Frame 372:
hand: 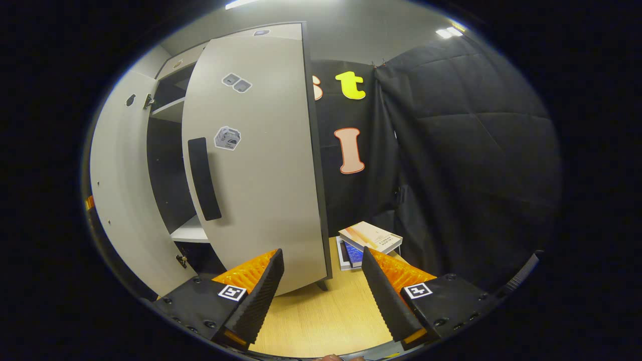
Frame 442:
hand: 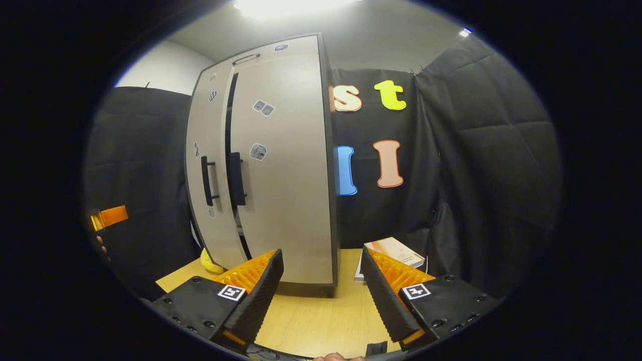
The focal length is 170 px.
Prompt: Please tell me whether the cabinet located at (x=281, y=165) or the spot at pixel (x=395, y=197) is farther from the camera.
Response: The spot at pixel (x=395, y=197)

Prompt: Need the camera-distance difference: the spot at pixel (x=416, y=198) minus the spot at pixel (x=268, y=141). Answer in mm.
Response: 495 mm

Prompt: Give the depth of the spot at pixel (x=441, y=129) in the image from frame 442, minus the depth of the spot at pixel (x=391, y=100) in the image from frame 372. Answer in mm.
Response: -157 mm

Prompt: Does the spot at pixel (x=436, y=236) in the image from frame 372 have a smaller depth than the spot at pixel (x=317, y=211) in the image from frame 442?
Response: No

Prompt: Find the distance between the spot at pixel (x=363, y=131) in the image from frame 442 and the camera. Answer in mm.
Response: 826 mm

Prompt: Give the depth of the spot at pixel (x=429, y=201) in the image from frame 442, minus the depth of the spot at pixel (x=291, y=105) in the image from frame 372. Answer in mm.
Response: 514 mm

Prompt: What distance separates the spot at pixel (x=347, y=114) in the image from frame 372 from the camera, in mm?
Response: 850 mm

